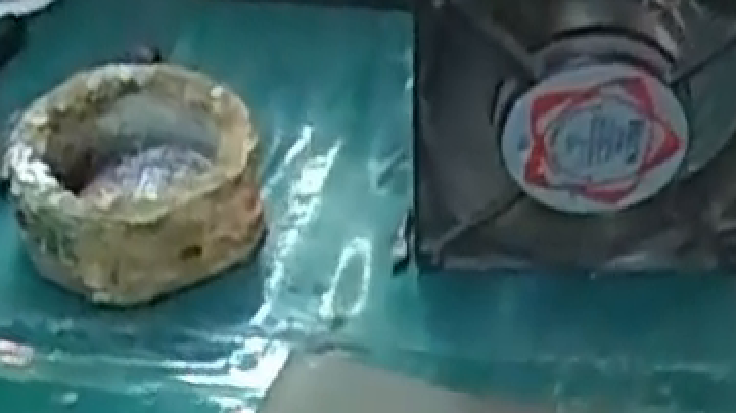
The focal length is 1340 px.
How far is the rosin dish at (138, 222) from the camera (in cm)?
47.4
